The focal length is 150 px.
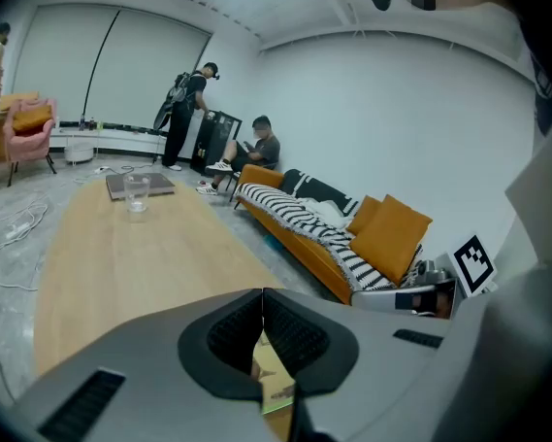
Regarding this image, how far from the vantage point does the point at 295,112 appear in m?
1.76

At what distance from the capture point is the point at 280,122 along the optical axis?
1.94 metres

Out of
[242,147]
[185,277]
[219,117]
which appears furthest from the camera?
[219,117]

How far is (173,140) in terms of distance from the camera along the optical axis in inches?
68.27

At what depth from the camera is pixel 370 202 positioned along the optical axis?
3.842ft

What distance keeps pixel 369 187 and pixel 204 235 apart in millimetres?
1454

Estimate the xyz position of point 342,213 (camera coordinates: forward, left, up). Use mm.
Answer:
(1348, -637, 72)

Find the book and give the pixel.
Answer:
[273, 384]

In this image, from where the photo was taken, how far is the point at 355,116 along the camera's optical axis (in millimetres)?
1285

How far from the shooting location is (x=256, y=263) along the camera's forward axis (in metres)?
0.40

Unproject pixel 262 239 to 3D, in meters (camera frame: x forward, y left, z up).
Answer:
(1.369, 0.126, -0.174)

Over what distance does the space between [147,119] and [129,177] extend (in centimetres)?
291.1

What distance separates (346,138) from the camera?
1381mm

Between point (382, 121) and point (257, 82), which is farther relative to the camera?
point (257, 82)

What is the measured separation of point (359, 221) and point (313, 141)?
3.630 feet

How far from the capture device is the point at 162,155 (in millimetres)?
2145

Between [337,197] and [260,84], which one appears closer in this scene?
[337,197]

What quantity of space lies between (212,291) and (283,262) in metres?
0.97
